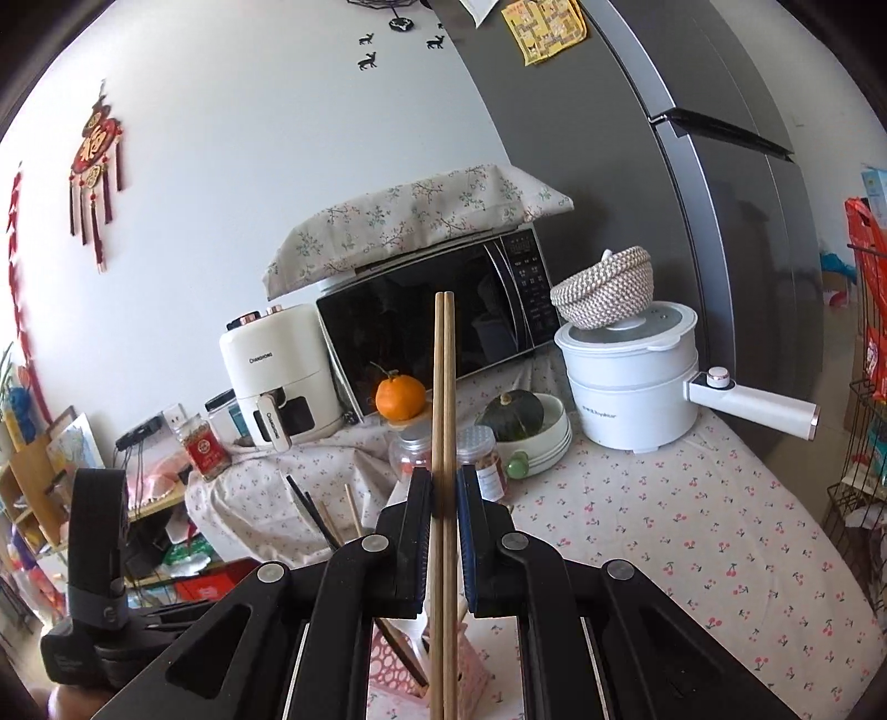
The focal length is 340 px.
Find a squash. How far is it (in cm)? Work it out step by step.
Pixel: (398, 393)
Opposite edges: (376, 390), (424, 405)
Size in pixels = √((424 − 376)² + (405 − 390)²) = 50 px
Real size ≈ 8.1 cm
Depth = focal length × real size / size in pixels = 340 × 8.1 / 50 = 55.1 cm
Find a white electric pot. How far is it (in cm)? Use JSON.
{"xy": [638, 386], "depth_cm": 40.4}
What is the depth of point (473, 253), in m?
0.603
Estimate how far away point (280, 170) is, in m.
0.739
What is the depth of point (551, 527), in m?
0.399
